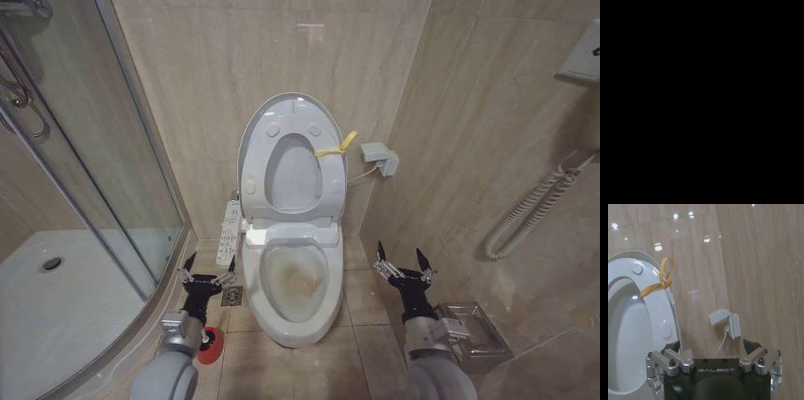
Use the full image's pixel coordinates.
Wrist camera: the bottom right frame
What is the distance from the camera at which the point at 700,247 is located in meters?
0.826

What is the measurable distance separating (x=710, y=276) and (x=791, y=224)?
1.784 ft

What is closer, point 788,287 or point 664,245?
point 788,287

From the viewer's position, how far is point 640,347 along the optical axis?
51.5cm

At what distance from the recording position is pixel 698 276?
2.660 ft

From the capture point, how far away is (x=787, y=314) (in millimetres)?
346

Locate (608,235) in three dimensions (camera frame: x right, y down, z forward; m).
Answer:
(-0.577, -0.294, 0.780)

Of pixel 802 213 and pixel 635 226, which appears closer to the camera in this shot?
pixel 802 213

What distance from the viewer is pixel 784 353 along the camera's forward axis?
374 mm

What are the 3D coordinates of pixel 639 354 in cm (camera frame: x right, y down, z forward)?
(-26.0, 15.4, 51.1)

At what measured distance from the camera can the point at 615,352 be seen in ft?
1.661

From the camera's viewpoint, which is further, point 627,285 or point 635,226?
point 635,226

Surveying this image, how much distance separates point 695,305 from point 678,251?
274mm

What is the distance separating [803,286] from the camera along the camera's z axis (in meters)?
0.283

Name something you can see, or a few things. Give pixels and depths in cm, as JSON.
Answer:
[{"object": "raised lid", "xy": [663, 312], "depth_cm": 44.0}]

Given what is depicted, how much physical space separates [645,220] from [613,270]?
435mm

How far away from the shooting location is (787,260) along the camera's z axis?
0.321 meters

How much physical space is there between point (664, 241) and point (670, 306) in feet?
1.610
